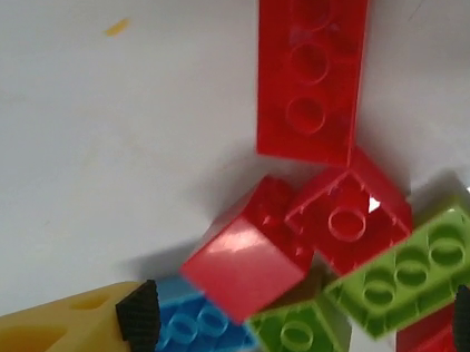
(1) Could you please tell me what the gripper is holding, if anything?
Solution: Nothing that can be seen
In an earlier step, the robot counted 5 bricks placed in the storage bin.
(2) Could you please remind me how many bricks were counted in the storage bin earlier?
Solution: 5 bricks
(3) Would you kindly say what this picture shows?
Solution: It shows a close-up of red, green and blue toy building bricks on a pale surface.
(4) Aligning with the long red brick located at (x=315, y=54). Lateral correction? Vertical correction?
Solution: right 0.2 cm / up 3.9 cm
(5) If the end effector travels 12 cm straight along where it's pointed, does it stop short of the long red brick located at (x=315, y=54)? Write 1 for yes and 0 for no.
Solution: 0
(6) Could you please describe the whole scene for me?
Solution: Several plastic toy bricks in red, green and blue lie close together on a pale surface, mostly towards the lower right. A yellow object with a dark tip reaches in at the lower left, and another dark tip shows at the right edge. The upper left is mostly bare, apart from a small yellowish mark.
